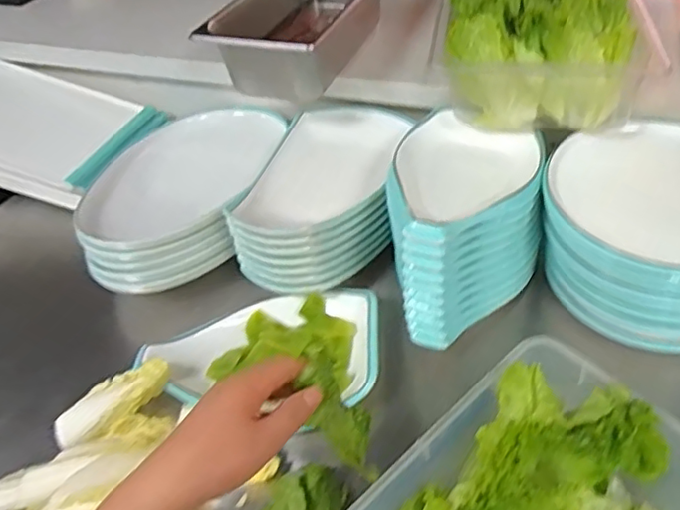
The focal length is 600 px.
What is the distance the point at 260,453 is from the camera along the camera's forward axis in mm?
409

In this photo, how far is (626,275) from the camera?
25.16 inches

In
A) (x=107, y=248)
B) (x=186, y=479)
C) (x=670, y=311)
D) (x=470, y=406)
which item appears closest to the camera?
(x=186, y=479)

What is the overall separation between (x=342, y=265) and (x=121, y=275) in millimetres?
269

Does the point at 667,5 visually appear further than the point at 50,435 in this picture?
Yes

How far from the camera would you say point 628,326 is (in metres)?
0.67

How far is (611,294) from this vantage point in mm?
662

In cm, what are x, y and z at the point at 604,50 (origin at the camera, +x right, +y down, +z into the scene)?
(32.2, -24.8, 66.5)

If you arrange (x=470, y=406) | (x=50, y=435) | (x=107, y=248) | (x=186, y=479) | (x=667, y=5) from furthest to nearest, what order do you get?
1. (x=667, y=5)
2. (x=107, y=248)
3. (x=50, y=435)
4. (x=470, y=406)
5. (x=186, y=479)

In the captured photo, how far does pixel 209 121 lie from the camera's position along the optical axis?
0.97 metres

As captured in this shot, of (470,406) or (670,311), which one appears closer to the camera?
(470,406)

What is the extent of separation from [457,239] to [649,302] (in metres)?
0.24

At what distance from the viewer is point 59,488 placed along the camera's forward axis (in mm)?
615

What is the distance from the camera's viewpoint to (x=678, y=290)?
1.994 ft

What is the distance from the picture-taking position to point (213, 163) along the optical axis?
3.041 feet

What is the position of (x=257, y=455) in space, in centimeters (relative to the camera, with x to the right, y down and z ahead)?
(-4.9, 12.4, 40.8)

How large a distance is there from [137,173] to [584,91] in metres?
0.63

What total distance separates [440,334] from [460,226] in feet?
0.41

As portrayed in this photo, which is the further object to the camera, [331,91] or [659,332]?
[331,91]

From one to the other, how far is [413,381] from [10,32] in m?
1.08

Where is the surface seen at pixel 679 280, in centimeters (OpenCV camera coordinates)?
(36.5, 2.8, 60.3)

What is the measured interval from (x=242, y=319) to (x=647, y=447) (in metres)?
0.47

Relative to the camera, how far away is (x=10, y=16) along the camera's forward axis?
1.24m
